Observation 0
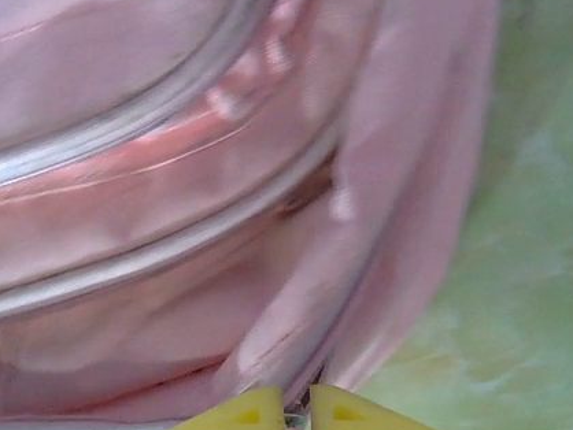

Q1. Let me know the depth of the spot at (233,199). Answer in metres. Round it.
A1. 0.15

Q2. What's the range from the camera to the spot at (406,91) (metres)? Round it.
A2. 0.13

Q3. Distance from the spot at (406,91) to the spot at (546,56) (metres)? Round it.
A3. 0.08

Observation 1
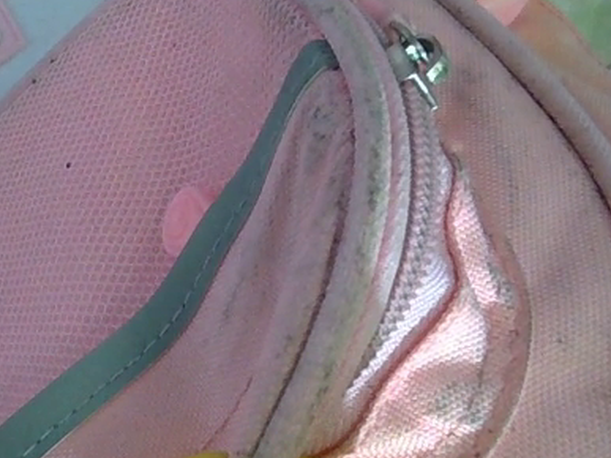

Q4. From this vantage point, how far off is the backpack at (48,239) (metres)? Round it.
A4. 0.14

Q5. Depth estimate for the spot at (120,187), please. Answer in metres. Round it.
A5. 0.14

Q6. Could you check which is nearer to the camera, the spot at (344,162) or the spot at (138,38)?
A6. spot at (344,162)

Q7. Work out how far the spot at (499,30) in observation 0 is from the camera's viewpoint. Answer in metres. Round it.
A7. 0.19

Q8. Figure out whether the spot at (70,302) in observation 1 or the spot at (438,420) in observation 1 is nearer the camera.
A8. spot at (438,420) in observation 1

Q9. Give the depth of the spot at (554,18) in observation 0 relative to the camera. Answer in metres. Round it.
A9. 0.18

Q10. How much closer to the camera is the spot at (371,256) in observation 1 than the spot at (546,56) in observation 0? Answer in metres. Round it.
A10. 0.10

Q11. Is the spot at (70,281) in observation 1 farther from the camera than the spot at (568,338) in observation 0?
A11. no

